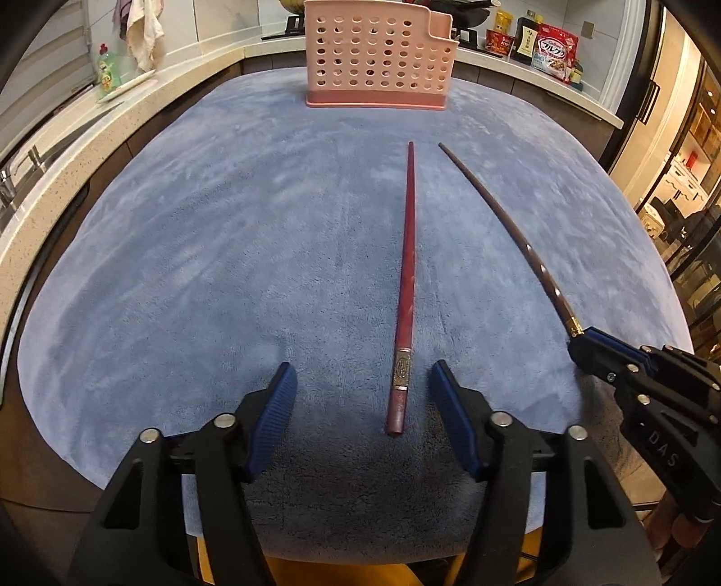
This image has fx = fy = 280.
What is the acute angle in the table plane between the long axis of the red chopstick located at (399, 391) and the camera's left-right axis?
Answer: 83 deg.
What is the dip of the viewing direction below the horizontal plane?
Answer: 59 deg.
